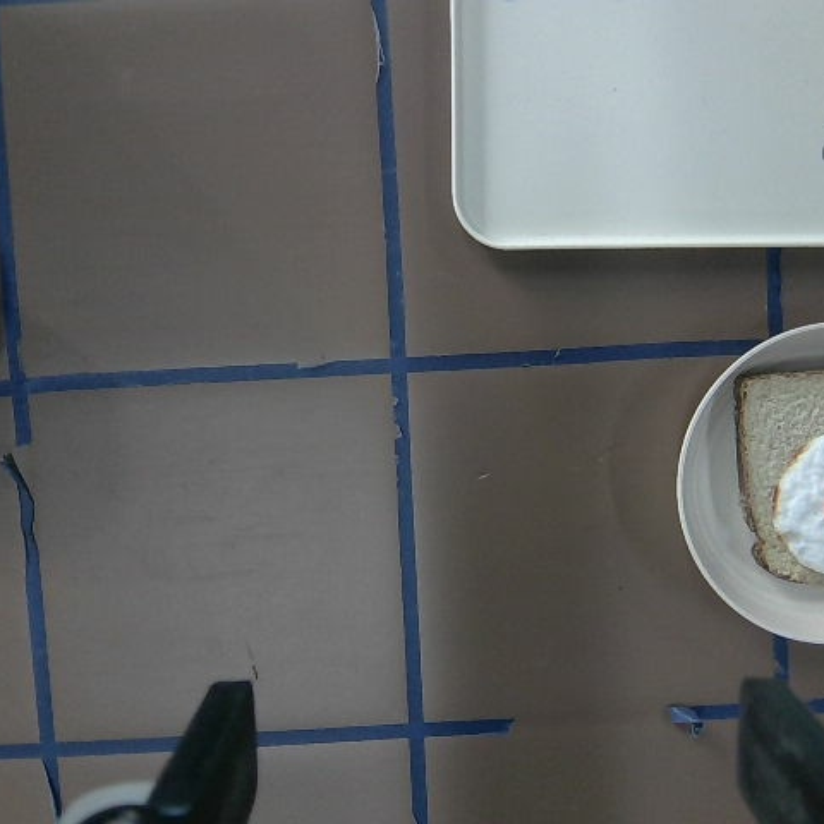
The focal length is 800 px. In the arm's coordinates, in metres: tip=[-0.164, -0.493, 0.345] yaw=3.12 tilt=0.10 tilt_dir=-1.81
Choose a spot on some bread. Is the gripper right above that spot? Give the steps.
Bread: pixel (785, 407)
Going straight down, the gripper lands at: (442, 494)
Gap right in the image ≈ 0.210 m
Gap up in the image ≈ 0.052 m
Image right, in the arm's axes = (cos(yaw), sin(yaw)) = (cos(3.12), sin(3.12)) = (-1.000, 0.022)
Image up, in the arm's axes = (-sin(yaw), cos(yaw)) = (-0.022, -1.000)
Move = gap right × image right + gap up × image up = 0.210 × (-1.000, 0.022) + 0.052 × (-0.022, -1.000) = (-0.211, -0.047) m
New position = tip + move = (-0.164, -0.493) + (-0.211, -0.047) = (-0.375, -0.540) m
Length of the move = √((-0.211)² + (-0.047)²) = 0.216 m
Lined up (within 0.02 m)? 0.216 ≥ 0.02, so no
